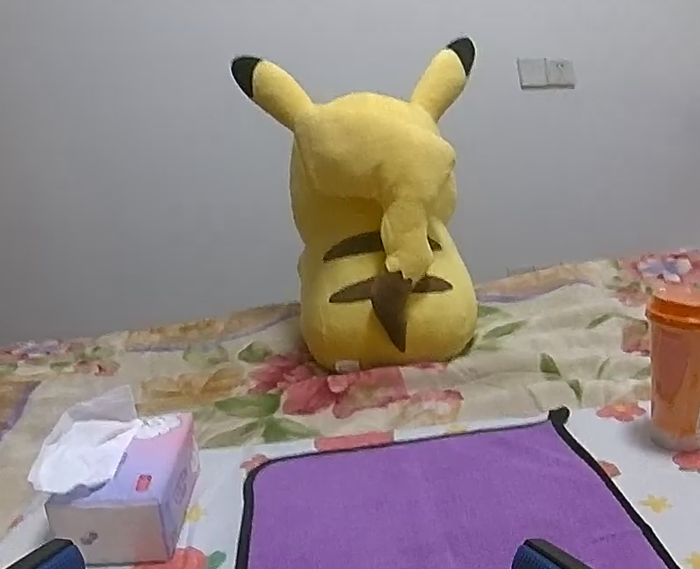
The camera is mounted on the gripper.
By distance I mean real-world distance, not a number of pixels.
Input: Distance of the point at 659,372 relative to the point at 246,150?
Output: 1.448 m
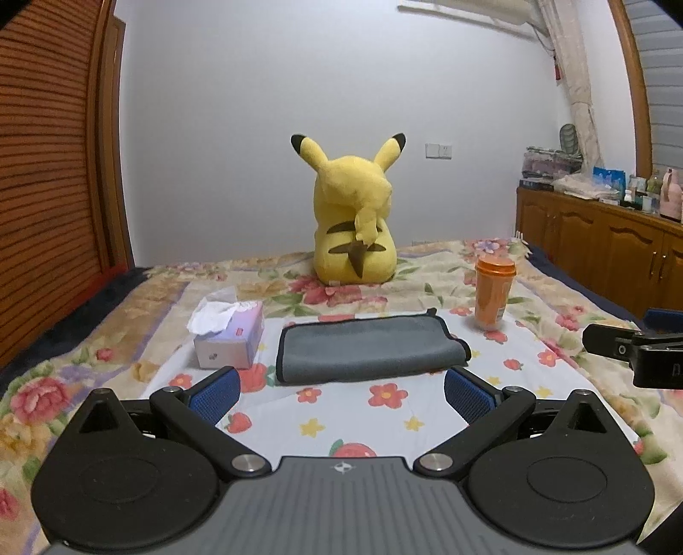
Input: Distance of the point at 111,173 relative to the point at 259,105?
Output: 0.991 m
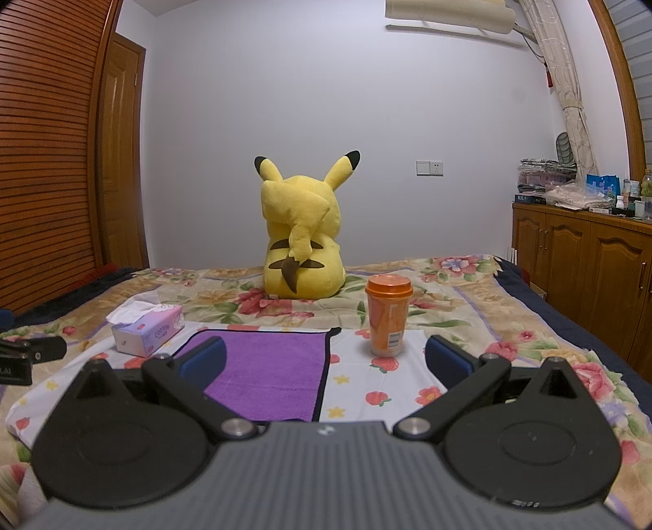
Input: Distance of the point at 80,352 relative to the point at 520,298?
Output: 1.172 m
